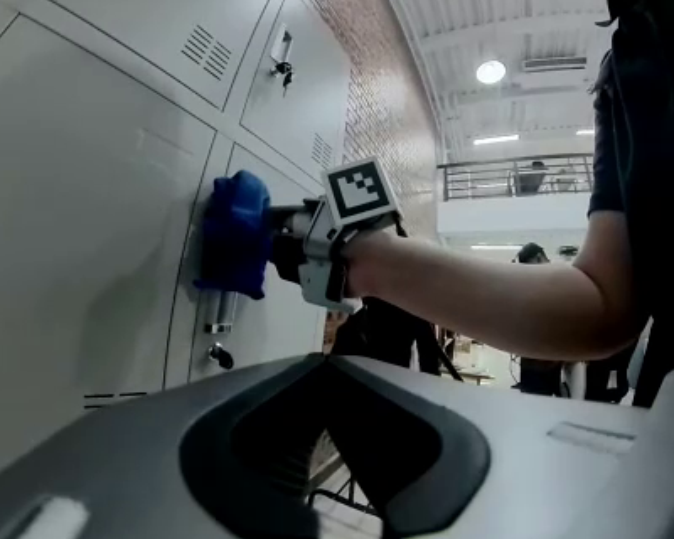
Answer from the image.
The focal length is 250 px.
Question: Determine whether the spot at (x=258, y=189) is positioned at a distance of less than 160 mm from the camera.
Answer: No.

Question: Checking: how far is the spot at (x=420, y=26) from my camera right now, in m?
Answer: Maybe 2.837 m.

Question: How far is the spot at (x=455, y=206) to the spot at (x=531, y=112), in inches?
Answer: About 95.4 in, straight-line.

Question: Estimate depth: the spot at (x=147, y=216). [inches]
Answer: Depth: 8.5 in.

